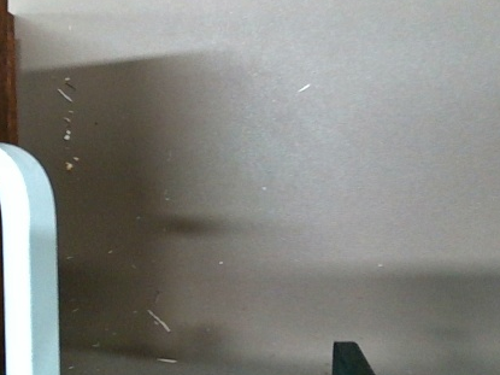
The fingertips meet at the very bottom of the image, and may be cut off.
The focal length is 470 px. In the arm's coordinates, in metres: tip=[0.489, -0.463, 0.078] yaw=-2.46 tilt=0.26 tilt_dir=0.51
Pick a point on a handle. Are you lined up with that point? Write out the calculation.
Handle: at (15, 173)
Where the gripper would land: (248, 291)
Error right in the image ~ -0.025 m
Error up in the image ~ 0.067 m
Image right, in the arm's axes = (cos(yaw), sin(yaw)) = (cos(-2.46), sin(-2.46)) = (-0.777, -0.630)
Image up, in the arm's axes = (-sin(yaw), cos(yaw)) = (0.630, -0.777)
Move = error right * image right + error up * image up = -0.025 * (-0.777, -0.630) + 0.067 * (0.630, -0.777) = (0.062, -0.036) m
Target = tip + move = (0.489, -0.463) + (0.062, -0.036) = (0.551, -0.499) m
Distance to move = sqrt(0.062**2 + (-0.036)**2) = 0.072 m
Lined up (within 0.02 m)? 0.072 >= 0.02, so no
